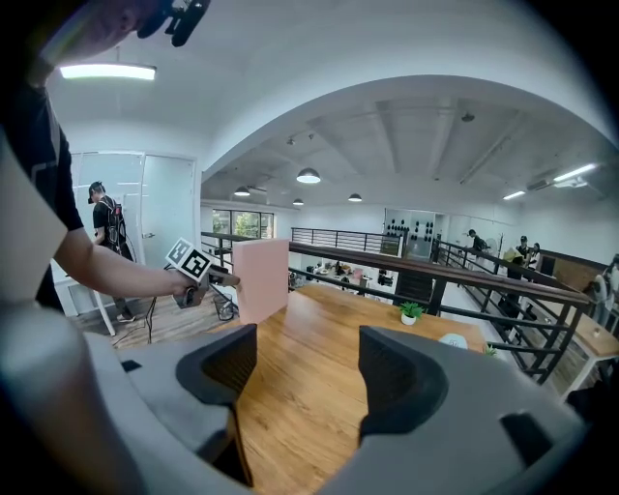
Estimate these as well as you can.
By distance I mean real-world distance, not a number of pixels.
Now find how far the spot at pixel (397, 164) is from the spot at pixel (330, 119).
322 centimetres
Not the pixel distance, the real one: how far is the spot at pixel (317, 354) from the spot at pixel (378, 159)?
559 centimetres
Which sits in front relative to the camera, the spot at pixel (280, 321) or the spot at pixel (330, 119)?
the spot at pixel (280, 321)
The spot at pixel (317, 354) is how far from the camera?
41 centimetres
